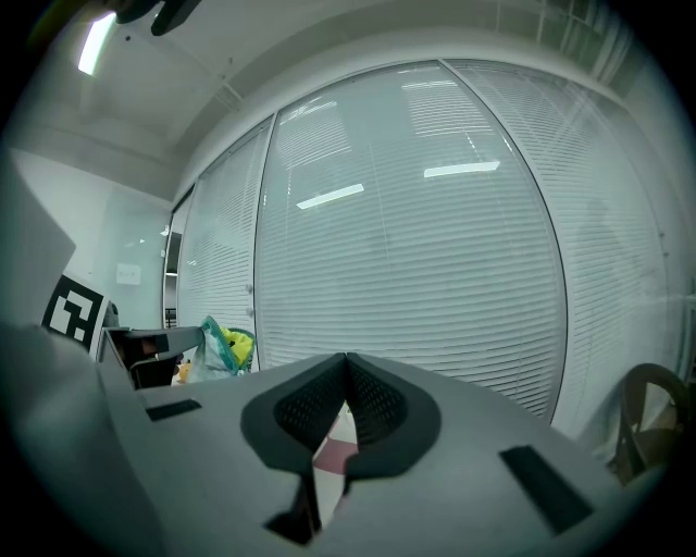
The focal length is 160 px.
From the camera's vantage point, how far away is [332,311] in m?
0.52

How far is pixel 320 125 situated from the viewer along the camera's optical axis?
0.63 m

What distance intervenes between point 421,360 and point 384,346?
11.2cm

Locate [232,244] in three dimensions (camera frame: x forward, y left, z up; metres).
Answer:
(0.752, 0.618, 0.163)

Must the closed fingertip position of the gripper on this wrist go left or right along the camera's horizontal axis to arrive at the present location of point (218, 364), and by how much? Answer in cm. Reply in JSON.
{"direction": "left", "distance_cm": 17.2}

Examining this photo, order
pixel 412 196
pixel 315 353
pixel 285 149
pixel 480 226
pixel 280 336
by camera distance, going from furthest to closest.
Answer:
1. pixel 285 149
2. pixel 280 336
3. pixel 315 353
4. pixel 412 196
5. pixel 480 226

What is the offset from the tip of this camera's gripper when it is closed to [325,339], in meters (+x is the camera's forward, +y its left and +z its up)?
(0.408, 0.070, -0.160)

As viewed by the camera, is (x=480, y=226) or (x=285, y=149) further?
(x=285, y=149)

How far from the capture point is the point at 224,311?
721 mm

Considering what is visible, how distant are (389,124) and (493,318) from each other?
0.76m

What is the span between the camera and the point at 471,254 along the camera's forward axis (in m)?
0.38

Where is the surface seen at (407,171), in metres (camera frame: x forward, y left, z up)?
(0.465, -0.188, 0.337)

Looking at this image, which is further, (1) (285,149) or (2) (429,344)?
(1) (285,149)

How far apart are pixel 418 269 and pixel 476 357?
29.6cm

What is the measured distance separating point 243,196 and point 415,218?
904 mm

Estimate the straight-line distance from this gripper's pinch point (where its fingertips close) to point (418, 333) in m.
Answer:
0.38

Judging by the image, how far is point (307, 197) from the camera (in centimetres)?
59.9

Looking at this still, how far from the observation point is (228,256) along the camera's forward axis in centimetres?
75.0

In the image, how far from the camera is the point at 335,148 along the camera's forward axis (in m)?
0.58

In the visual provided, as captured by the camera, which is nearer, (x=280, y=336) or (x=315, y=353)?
(x=315, y=353)

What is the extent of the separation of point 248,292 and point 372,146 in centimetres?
75.5

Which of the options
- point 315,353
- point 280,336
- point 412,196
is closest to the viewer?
point 412,196

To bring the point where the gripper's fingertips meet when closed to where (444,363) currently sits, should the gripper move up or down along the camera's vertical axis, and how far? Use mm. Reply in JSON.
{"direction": "down", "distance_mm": 191}

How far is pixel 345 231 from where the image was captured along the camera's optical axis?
20.65 inches

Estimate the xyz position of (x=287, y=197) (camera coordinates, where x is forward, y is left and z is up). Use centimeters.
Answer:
(63.8, 26.3, 33.1)

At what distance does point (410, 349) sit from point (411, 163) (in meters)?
0.58

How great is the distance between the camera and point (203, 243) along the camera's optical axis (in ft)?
2.94
